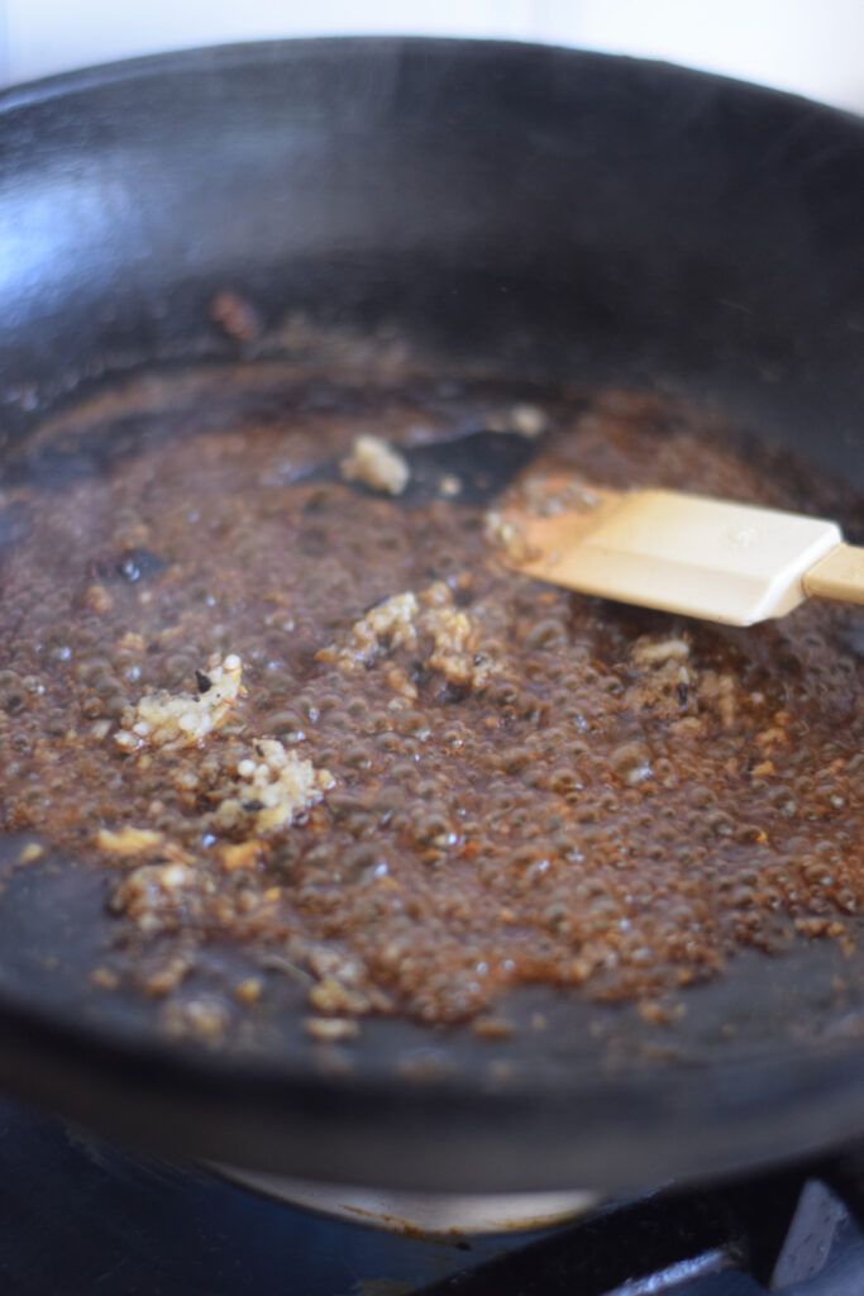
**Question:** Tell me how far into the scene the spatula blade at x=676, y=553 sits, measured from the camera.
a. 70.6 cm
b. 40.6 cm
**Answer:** b

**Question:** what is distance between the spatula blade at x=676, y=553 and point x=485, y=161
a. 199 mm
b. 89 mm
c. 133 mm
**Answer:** c

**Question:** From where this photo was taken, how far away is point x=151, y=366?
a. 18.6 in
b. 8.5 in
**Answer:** a

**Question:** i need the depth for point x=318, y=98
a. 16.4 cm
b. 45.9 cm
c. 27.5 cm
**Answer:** b

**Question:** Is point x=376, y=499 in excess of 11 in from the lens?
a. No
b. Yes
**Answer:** b

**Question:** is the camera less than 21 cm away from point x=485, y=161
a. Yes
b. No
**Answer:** b

